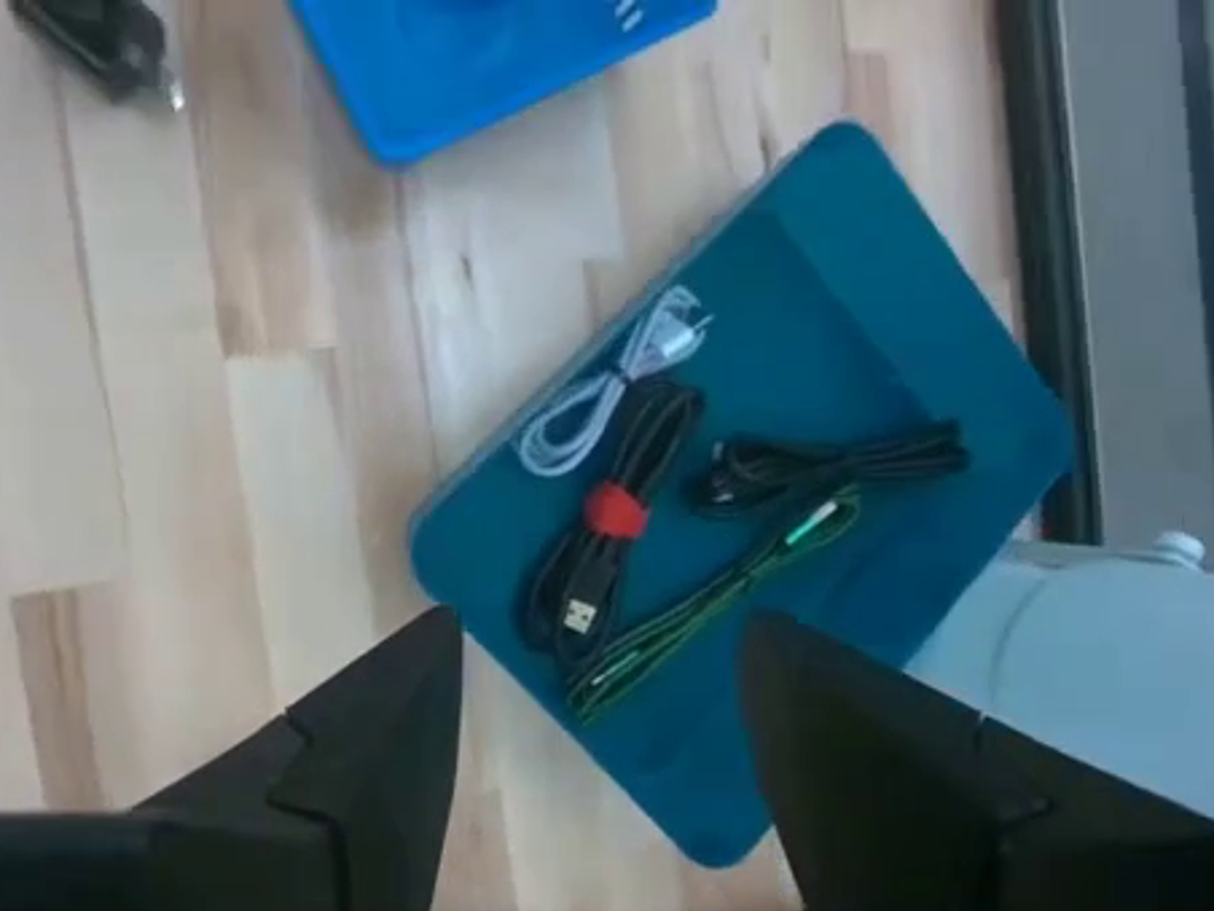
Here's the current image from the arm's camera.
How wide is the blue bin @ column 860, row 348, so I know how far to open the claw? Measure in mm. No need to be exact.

258

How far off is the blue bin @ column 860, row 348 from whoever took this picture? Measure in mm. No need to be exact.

428

